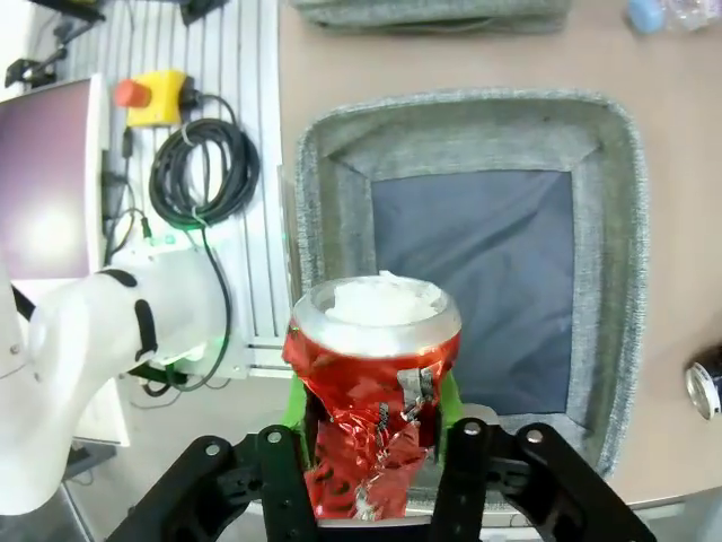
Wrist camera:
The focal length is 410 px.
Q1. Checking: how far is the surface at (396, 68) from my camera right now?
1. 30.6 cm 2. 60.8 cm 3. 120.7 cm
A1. 1

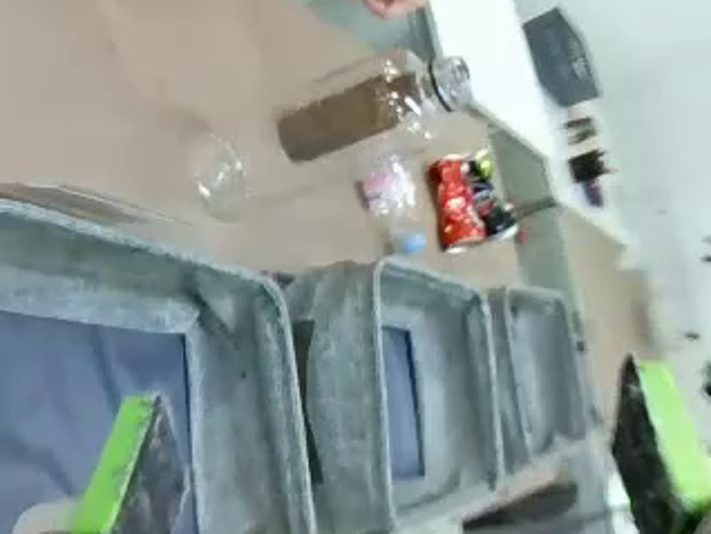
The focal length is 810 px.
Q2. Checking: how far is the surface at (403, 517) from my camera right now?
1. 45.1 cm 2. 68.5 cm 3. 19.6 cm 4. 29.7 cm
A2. 2

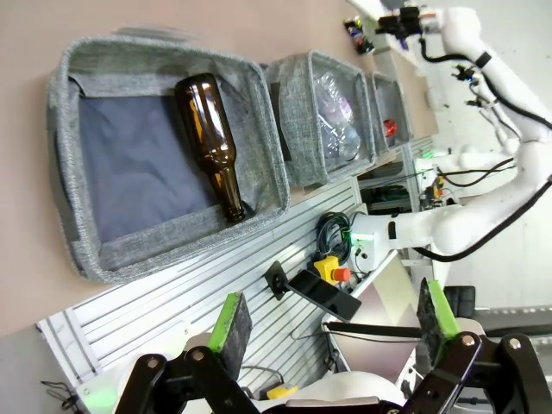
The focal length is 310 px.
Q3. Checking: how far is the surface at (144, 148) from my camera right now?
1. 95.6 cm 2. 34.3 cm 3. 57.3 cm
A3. 2

